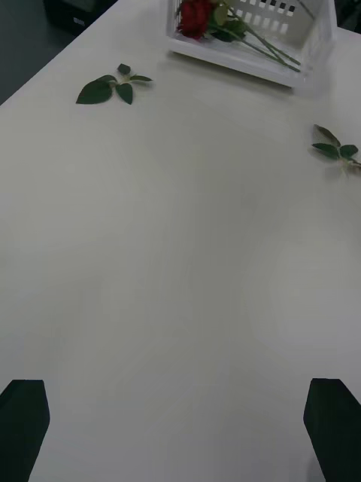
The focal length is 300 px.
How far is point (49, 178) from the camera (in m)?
0.438
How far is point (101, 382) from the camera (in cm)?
31.1
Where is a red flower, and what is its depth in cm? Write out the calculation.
Pixel: (195, 16)
Opposite edges: (180, 16), (209, 20)
Size in pixels = √((209 - 180)² + (20 - 16)²) = 29 px
Actual size ≈ 6.8 cm
Distance from the camera = focal length · actual size / size in pixels = 300 · 6.8 / 29 = 70.3 cm
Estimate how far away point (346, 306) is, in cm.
40.6
